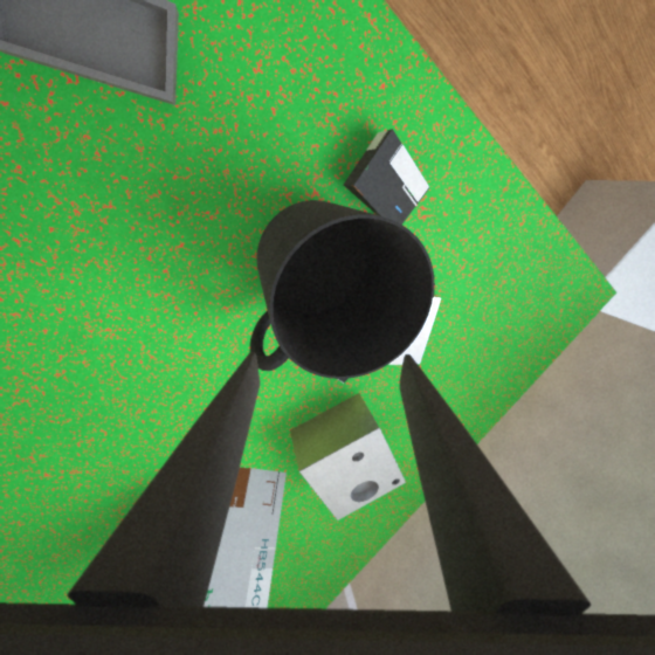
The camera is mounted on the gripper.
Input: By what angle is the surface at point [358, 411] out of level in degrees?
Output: 90°.
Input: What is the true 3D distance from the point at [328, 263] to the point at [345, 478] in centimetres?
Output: 21.6 cm.
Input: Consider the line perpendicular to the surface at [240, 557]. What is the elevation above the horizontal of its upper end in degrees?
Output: 41°.
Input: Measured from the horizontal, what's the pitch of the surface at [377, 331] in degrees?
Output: 90°.
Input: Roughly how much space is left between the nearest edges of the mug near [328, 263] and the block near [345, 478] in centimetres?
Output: 11.1 cm.
